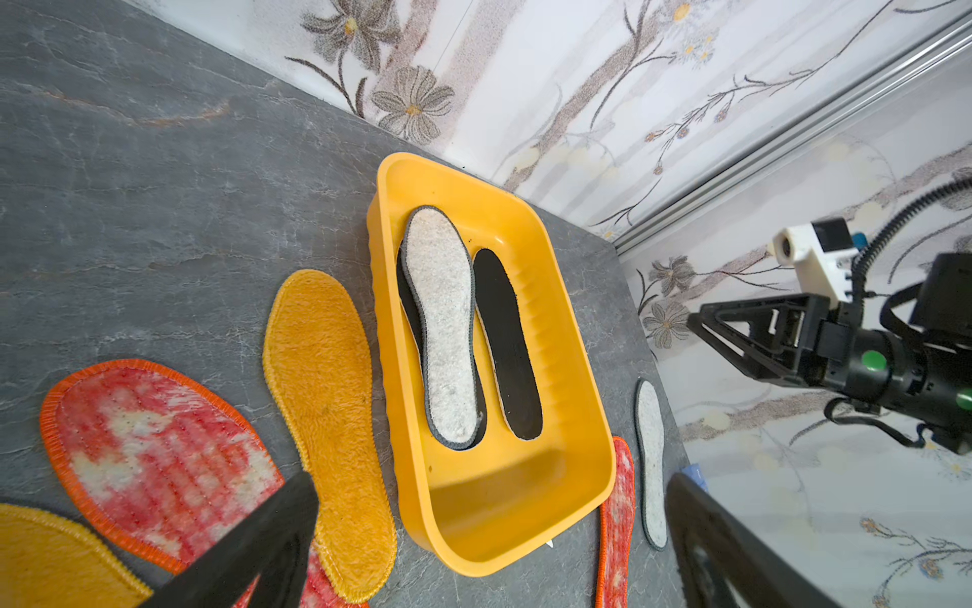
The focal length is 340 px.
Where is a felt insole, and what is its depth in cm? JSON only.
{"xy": [497, 307], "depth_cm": 42.9}
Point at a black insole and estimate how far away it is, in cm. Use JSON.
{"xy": [410, 305], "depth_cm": 33.6}
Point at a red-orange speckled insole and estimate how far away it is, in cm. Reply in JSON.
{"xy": [619, 509], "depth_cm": 44.3}
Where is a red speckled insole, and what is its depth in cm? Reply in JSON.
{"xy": [163, 465], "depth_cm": 19.5}
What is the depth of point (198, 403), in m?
0.214
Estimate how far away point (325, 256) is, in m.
0.317
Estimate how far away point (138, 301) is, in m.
0.220
